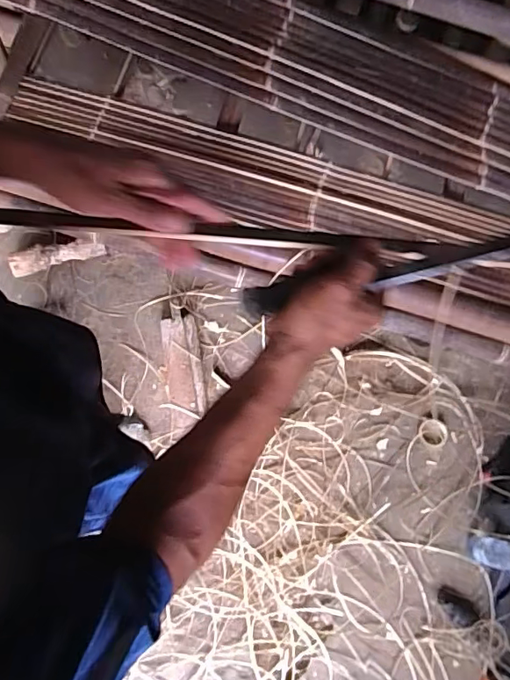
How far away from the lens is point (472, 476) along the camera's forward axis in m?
1.369

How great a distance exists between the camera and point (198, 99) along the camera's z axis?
5.191ft

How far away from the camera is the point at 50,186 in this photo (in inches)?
15.79

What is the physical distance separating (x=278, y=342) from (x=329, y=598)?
1053 mm

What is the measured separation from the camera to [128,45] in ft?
3.540

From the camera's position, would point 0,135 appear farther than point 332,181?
No

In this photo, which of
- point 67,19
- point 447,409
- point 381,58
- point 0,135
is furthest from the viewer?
point 447,409

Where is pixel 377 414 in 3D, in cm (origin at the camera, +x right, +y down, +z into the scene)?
(31.4, 20.3, 139.9)

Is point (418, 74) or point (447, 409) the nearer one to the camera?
point (418, 74)

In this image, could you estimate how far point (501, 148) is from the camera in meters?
1.269

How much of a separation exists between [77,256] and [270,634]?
3.520 ft

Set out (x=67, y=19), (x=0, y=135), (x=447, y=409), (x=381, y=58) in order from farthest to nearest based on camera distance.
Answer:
(x=447, y=409) > (x=381, y=58) > (x=67, y=19) > (x=0, y=135)

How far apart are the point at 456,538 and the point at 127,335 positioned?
39.19 inches

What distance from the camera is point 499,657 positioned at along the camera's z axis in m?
1.247

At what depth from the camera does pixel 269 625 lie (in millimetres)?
1263

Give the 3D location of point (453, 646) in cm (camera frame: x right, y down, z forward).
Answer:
(47.3, 74.6, 126.2)

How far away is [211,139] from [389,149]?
388 mm

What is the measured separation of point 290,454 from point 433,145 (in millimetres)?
798

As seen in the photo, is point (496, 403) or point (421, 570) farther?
point (496, 403)

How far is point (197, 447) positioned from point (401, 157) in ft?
3.280

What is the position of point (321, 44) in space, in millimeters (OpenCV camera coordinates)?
(139, -642, 1197)

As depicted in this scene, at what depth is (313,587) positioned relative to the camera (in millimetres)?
1266

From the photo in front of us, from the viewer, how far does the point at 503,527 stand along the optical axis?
4.265 feet
